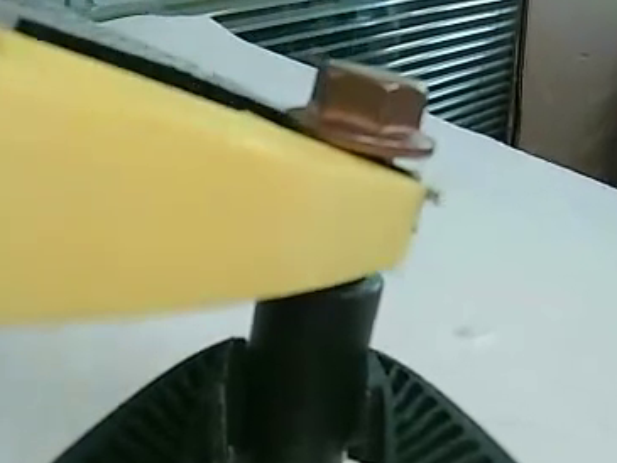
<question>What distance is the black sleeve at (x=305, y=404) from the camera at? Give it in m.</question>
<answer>about 0.120 m</answer>
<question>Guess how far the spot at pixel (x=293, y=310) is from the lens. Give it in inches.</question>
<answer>about 4.6 in</answer>
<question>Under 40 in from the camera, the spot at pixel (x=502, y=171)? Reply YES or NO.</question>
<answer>YES</answer>
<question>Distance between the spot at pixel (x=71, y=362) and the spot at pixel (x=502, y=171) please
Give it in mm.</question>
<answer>about 332 mm</answer>
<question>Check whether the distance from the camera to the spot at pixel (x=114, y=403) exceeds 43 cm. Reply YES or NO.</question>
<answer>NO</answer>
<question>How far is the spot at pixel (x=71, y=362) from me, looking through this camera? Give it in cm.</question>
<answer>about 33.0 cm</answer>
